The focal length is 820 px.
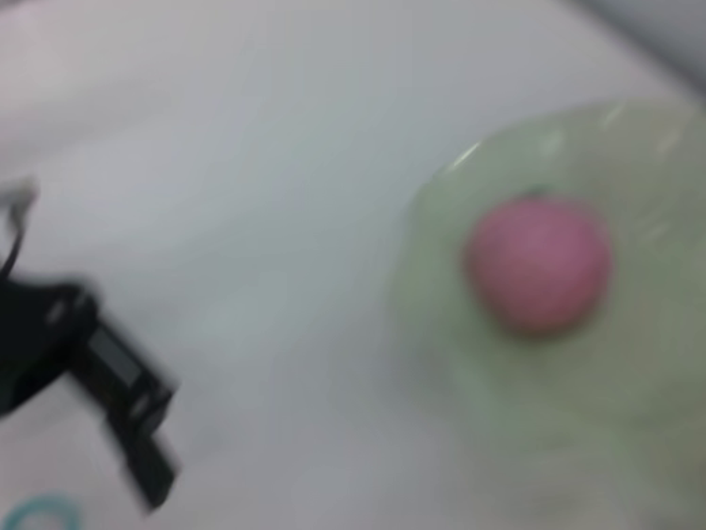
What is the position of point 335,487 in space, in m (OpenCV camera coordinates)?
(-0.007, 0.094, 0.352)

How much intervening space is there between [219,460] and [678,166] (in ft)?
0.86

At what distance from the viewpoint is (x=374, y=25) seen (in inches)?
22.73

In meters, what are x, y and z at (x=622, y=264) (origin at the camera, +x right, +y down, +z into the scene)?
(0.132, 0.000, 0.406)

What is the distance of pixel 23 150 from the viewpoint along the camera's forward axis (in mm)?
531

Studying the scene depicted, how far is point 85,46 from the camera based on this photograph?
1.983 ft

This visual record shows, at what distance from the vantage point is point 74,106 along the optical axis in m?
0.56

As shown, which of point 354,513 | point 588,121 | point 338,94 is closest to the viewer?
point 354,513

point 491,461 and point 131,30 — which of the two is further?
point 131,30

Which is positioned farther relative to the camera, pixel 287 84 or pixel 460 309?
pixel 287 84

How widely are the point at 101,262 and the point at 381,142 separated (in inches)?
6.95

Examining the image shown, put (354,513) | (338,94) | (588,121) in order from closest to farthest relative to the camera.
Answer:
(354,513), (588,121), (338,94)

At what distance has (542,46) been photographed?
53.7cm

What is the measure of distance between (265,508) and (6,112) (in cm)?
35.6

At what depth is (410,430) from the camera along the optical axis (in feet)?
1.20

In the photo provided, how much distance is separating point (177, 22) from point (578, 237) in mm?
381

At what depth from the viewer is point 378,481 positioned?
351mm

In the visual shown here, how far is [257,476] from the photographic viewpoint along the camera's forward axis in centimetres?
35.9

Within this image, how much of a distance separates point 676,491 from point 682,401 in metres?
0.04

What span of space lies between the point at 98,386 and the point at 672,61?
0.42 m

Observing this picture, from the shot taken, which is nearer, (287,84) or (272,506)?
(272,506)

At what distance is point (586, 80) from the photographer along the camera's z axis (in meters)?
0.51

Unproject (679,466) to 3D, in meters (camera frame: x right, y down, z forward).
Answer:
(0.133, 0.082, 0.340)
